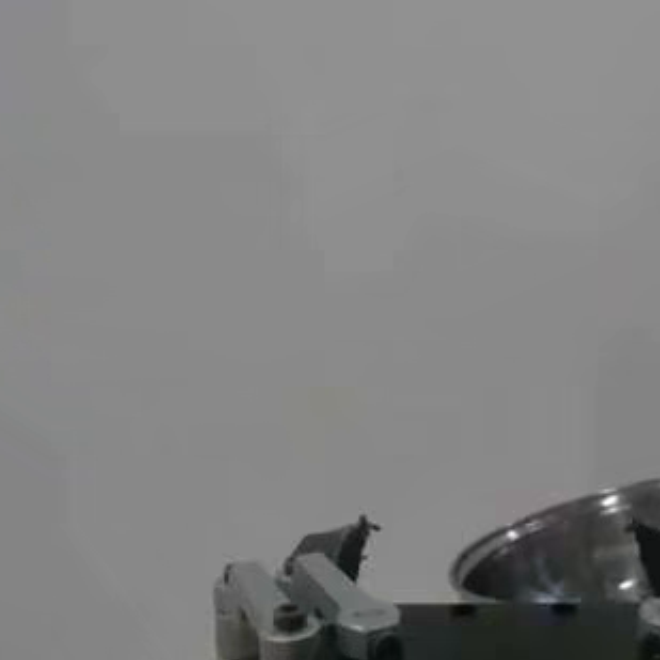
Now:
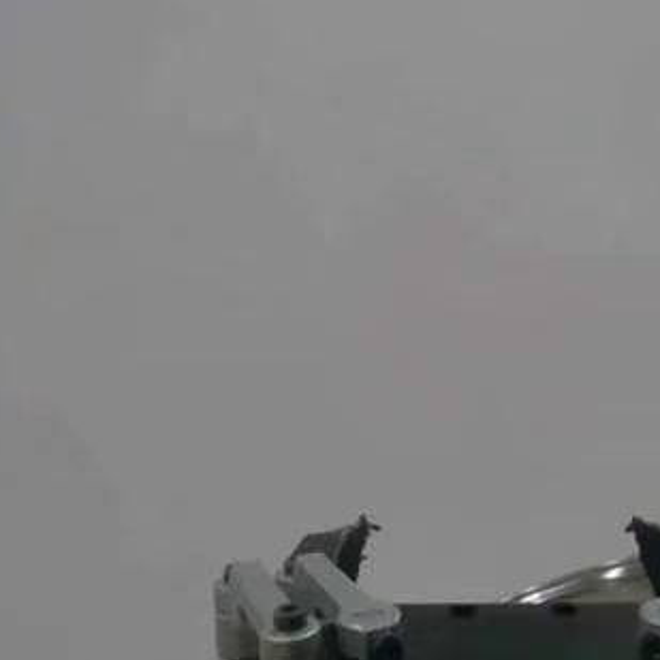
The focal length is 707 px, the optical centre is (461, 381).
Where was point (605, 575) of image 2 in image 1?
[599, 502]
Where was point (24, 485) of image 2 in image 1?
[25, 429]
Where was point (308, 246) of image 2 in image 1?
[298, 185]
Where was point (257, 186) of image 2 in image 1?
[244, 125]
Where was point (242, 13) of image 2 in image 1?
out of view
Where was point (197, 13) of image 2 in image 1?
out of view
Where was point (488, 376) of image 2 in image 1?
[481, 314]
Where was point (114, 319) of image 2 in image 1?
[106, 262]
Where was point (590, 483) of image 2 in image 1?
[583, 418]
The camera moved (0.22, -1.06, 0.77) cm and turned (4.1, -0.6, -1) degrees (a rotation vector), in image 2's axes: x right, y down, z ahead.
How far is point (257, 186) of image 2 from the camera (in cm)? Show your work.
Match in image 1: (244, 125)
Lens distortion: small
With the camera's turn undone = (244, 125) rotated by (-4.1, 0.6, 1) degrees = (261, 178)
Shift in y = 178 - 186 = -8 px, too small to triangulate
Depth by eye ~ 65.4 cm
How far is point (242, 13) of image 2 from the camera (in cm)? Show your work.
Match in image 1: out of view, so can't triangulate
Depth by eye ~ 65.3 cm
